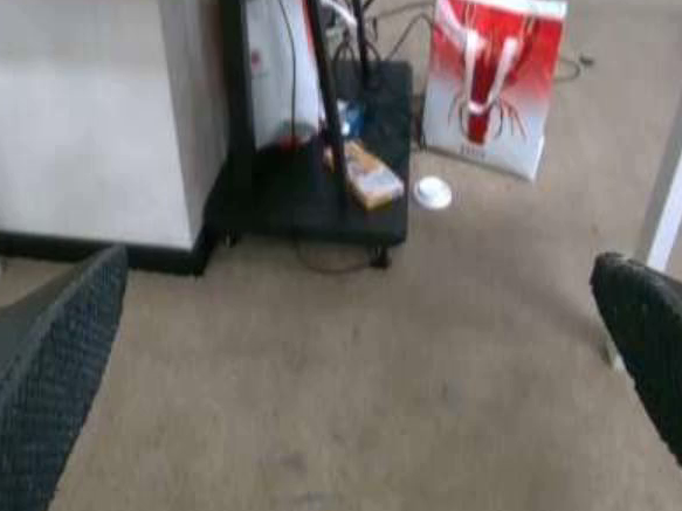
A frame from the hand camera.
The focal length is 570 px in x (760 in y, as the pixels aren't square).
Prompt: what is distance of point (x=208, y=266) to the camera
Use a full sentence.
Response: The camera sees point (x=208, y=266) at a depth of 115.5 cm.

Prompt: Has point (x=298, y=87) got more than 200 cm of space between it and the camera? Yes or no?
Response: No.

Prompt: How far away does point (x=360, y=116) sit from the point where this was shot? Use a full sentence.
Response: Measured from the camera, point (x=360, y=116) is 140.4 cm away.

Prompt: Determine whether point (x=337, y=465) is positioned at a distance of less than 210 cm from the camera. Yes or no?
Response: Yes.

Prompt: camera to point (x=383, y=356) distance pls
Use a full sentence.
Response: Along the camera's viewing axis, point (x=383, y=356) is 100.6 cm out.

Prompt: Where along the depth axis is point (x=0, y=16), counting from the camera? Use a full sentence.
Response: Relative to the camera, point (x=0, y=16) sits at a depth of 93.1 cm.

